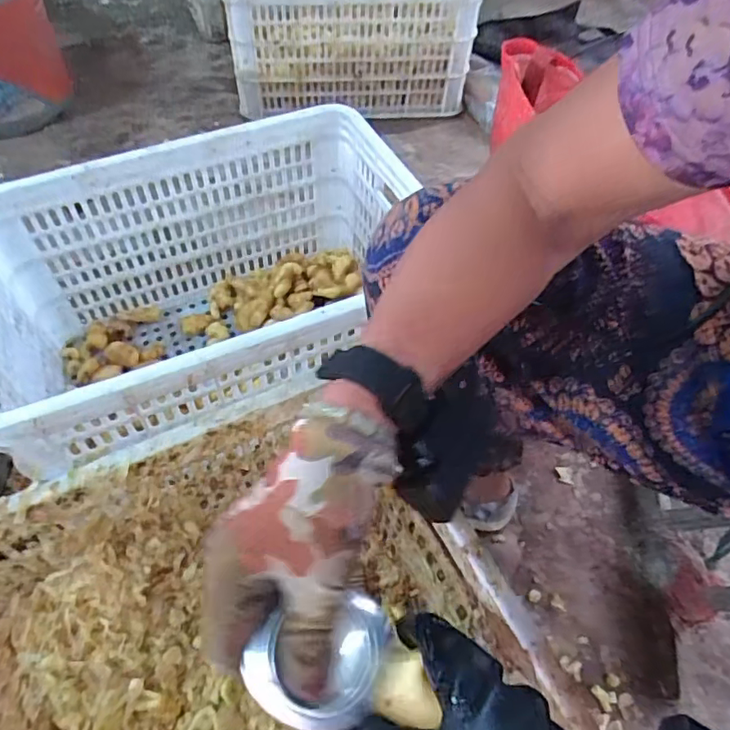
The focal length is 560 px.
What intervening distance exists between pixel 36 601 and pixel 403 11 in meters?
1.11

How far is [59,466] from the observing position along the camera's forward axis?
55.9 cm

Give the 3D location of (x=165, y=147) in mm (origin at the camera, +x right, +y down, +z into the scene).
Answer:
(-256, -278, 683)

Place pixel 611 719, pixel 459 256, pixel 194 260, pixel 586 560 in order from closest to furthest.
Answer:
1. pixel 459 256
2. pixel 611 719
3. pixel 586 560
4. pixel 194 260

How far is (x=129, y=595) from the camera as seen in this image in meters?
0.51

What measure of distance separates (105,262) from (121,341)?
0.12 meters

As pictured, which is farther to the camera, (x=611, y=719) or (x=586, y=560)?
(x=586, y=560)

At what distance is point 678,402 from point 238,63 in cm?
105.7

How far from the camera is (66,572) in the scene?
0.51 meters

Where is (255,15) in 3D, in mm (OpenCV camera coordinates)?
(-203, -642, 977)

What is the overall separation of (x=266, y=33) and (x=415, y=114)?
359 millimetres

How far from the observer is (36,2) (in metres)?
0.96

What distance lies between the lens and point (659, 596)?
0.68m

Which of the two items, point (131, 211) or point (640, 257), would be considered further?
point (131, 211)

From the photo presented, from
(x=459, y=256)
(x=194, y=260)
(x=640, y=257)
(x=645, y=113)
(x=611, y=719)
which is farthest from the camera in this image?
(x=194, y=260)

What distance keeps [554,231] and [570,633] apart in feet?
1.70

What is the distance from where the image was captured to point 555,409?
17.42 inches

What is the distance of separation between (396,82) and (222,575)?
113.8cm

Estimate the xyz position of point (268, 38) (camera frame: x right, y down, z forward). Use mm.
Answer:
(-194, -649, 1060)

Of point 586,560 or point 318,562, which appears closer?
point 318,562

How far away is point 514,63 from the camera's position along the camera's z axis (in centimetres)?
76.6

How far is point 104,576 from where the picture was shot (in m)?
0.50

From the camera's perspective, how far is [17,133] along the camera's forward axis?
1.09m
